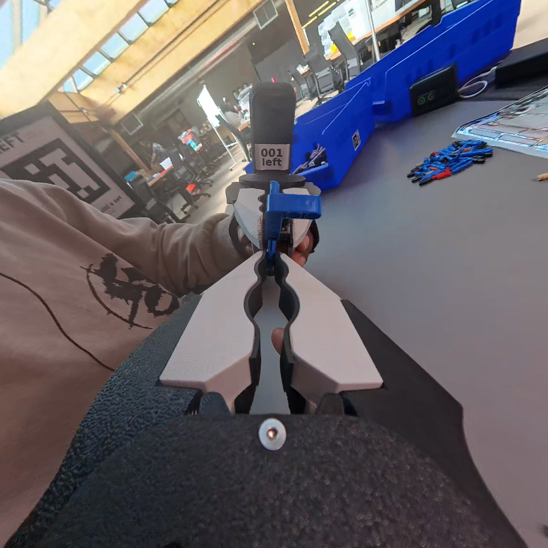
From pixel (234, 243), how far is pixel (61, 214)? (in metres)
0.238
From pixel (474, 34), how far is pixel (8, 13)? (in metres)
6.440
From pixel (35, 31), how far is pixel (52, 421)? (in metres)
6.096
